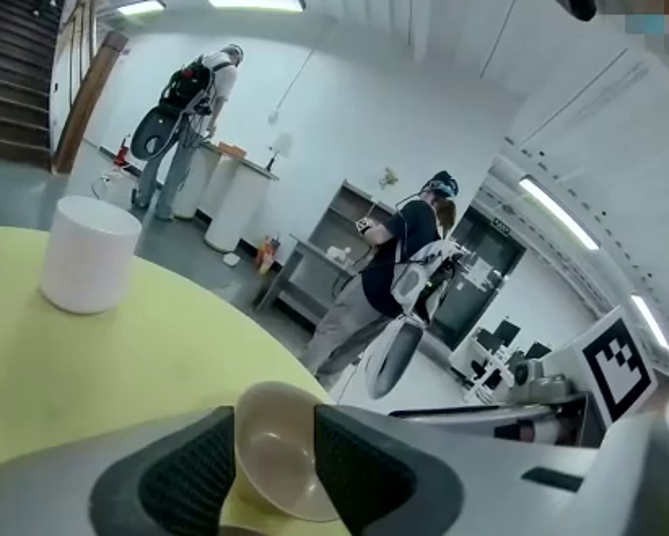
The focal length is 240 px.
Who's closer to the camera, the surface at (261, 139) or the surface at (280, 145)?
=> surface at (280, 145)
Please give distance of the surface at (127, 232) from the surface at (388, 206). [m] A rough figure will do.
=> 1.9
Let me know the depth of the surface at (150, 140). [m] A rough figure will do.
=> 1.4
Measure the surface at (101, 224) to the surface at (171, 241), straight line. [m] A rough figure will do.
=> 1.6
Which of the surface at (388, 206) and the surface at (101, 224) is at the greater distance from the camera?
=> surface at (388, 206)
